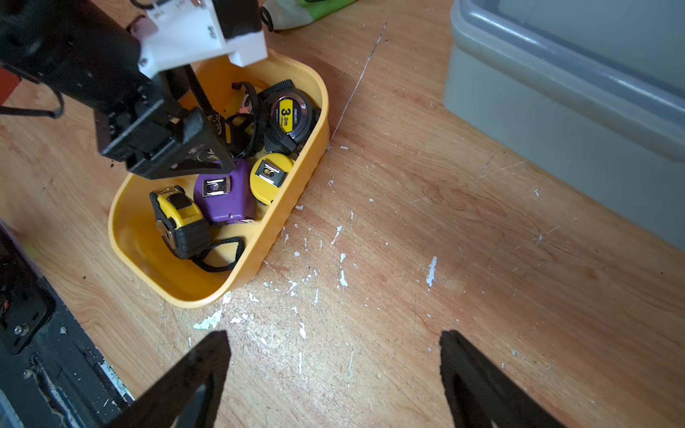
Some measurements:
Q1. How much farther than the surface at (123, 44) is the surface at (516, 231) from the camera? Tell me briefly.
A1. About 7.1 cm further away.

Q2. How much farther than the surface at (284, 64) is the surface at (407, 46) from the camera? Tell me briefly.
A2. About 4.3 cm further away.

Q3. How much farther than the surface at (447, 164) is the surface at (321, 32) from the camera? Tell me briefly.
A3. About 6.9 cm further away.

